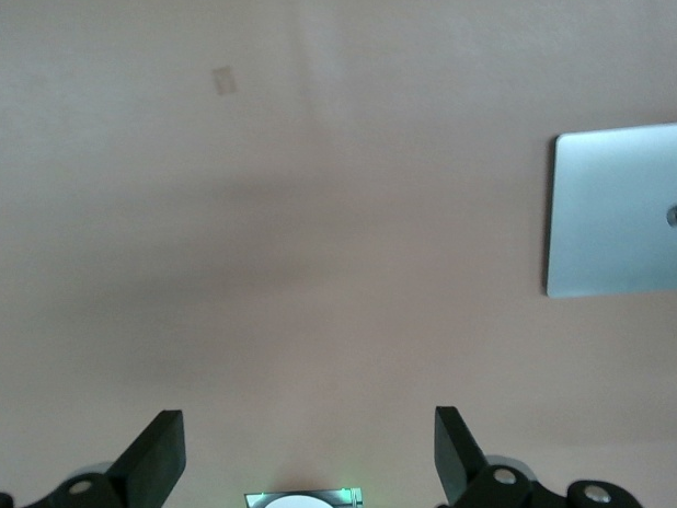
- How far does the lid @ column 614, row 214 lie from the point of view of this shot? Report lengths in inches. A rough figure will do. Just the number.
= 20
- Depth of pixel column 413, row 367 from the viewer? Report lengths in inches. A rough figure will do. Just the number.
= 24
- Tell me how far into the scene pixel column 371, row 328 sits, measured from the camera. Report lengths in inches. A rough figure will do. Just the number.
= 23
